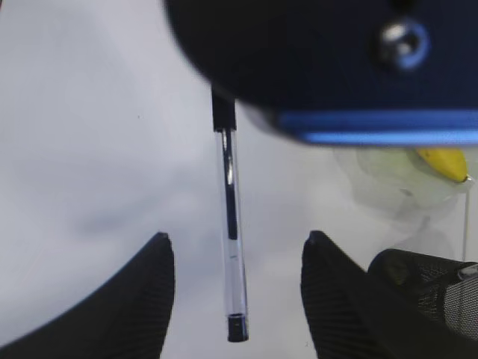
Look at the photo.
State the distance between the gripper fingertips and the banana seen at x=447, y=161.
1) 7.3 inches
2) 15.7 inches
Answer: 2
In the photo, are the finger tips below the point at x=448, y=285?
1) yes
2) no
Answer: 2
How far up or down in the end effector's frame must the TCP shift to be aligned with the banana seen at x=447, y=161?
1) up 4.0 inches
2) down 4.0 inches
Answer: 2
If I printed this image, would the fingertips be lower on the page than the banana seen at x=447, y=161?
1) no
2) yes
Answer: 2
